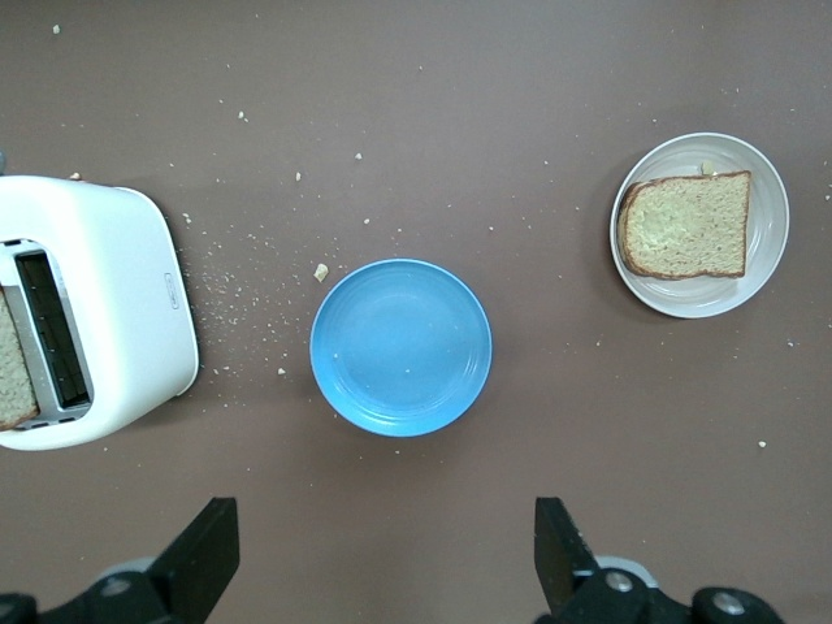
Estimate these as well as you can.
<question>Reading the camera's view from left to right, is the gripper reached after the toaster?
A. yes
B. no</question>
<answer>A.</answer>
<question>If air were blown at the toaster from the outside inward toward the photo's middle, which way would the toaster be pushed, right or left?
A. right
B. left</question>
<answer>A.</answer>
